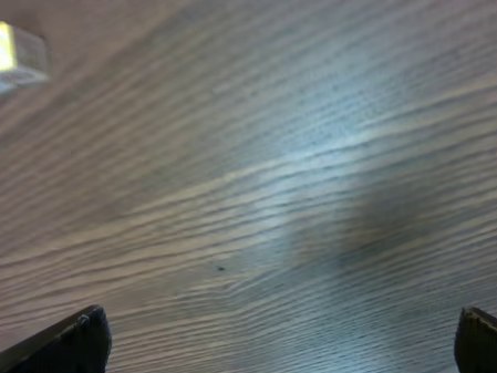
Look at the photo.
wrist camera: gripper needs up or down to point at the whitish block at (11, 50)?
up
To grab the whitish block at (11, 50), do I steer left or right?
left
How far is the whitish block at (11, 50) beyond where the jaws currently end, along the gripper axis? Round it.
19 cm
